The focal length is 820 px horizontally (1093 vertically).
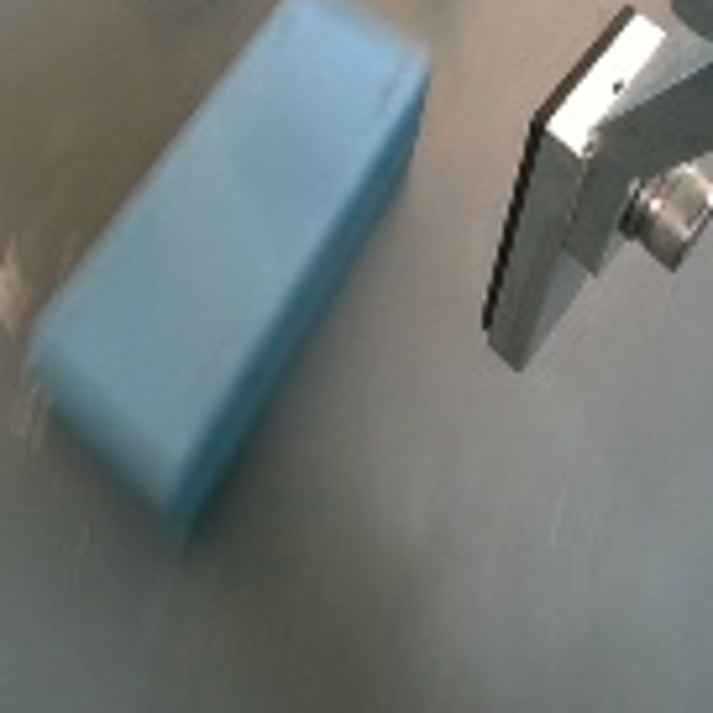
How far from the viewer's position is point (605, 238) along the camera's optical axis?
116mm

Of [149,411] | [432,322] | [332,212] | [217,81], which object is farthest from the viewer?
[217,81]

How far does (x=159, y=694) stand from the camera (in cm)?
16.6

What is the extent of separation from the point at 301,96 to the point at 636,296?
0.304ft

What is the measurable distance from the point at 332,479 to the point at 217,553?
2.8cm

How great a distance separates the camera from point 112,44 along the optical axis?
0.23 m

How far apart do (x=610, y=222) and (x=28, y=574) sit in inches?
5.05

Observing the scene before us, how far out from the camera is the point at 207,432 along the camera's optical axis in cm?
16.1

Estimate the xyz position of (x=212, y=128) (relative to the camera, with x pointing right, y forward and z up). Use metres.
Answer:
(-0.034, 0.186, 0.040)

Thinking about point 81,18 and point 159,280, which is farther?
point 81,18

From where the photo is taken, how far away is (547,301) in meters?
0.13

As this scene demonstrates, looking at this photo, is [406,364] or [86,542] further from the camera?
[406,364]

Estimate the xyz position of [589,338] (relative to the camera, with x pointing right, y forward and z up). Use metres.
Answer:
(0.057, 0.206, 0.004)

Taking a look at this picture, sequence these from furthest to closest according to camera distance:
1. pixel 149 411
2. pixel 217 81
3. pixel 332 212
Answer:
1. pixel 217 81
2. pixel 332 212
3. pixel 149 411

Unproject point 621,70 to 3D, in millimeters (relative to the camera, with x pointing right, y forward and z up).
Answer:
(35, 109, 28)

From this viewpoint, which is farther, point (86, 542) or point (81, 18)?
point (81, 18)

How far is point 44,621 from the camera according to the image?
16.8 centimetres

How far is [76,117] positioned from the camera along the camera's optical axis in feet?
0.70

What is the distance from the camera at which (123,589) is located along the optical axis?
0.565ft

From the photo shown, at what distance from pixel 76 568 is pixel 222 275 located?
5.6cm

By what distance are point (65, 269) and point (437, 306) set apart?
0.09 metres

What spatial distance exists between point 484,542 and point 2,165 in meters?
0.14

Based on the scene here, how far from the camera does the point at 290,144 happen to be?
0.611 ft
